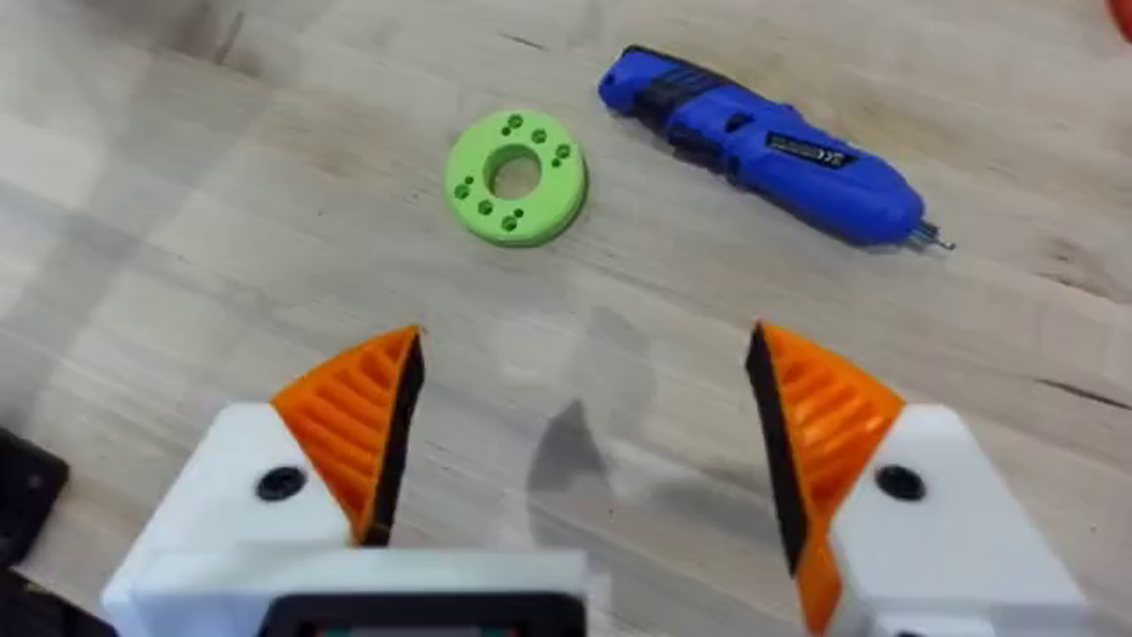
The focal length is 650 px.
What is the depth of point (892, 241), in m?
0.368
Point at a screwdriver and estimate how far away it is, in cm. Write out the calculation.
Position in the image: (761, 144)
Edges: (615, 64), (951, 248)
Size in pixels = √((951 - 615)² + (248 - 64)²) = 383 px
Physical size ≈ 23.3 cm
Distance from the camera = focal length × physical size / size in pixels = 650 × 23.3 / 383 = 39.5 cm
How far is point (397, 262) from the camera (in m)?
0.427
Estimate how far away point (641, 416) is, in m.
0.389
